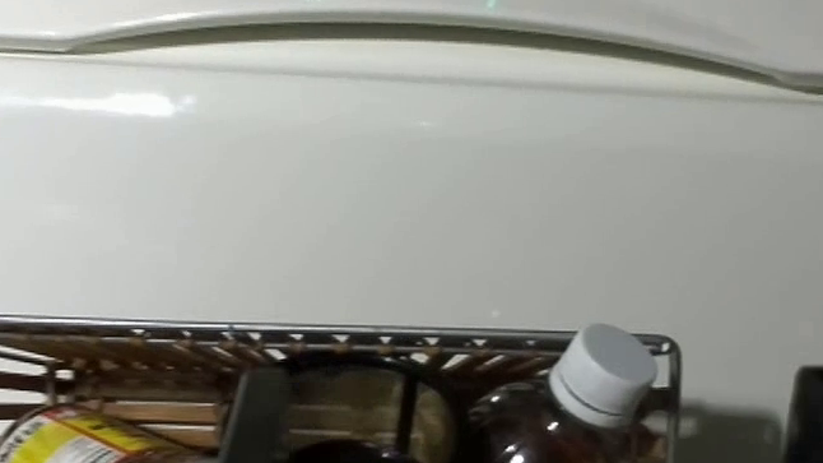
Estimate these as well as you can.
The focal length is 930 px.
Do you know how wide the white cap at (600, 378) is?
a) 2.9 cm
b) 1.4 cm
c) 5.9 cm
a
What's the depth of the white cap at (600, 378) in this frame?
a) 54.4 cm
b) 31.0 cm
b
